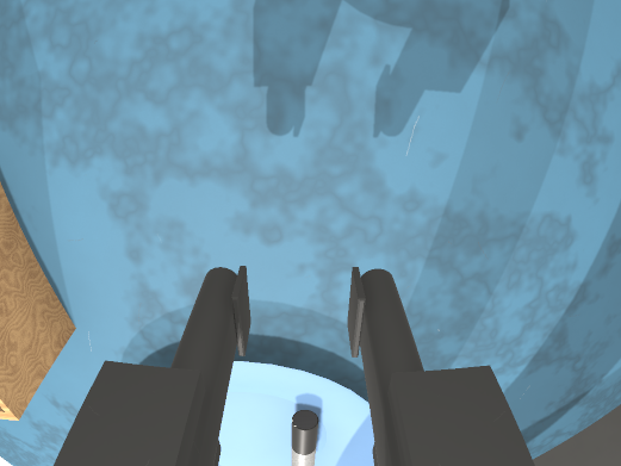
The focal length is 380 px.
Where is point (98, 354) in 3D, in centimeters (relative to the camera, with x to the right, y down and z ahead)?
(-14.9, 8.6, 23.1)

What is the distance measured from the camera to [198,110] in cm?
16.5

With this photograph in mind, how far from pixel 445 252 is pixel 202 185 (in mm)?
134

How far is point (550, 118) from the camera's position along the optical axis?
0.558 ft

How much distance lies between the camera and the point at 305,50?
15.5cm

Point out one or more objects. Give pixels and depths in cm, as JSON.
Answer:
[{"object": "plate", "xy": [268, 436], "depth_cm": 26.5}, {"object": "battery", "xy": [304, 441], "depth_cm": 23.6}]

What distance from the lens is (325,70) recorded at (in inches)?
6.29

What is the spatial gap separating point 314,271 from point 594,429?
25.46 inches

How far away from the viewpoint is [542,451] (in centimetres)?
32.2

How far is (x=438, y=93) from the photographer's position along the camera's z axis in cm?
16.5

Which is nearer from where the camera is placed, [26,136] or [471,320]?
[26,136]

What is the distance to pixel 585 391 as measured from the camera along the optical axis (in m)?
0.278

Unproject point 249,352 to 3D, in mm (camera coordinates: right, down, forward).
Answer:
(-38, 75, 229)

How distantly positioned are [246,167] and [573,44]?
18.6 centimetres

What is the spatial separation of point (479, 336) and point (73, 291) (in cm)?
26.6

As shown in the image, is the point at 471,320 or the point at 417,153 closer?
the point at 417,153

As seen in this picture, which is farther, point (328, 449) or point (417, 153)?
point (328, 449)

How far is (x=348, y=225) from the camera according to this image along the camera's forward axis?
19.4 centimetres
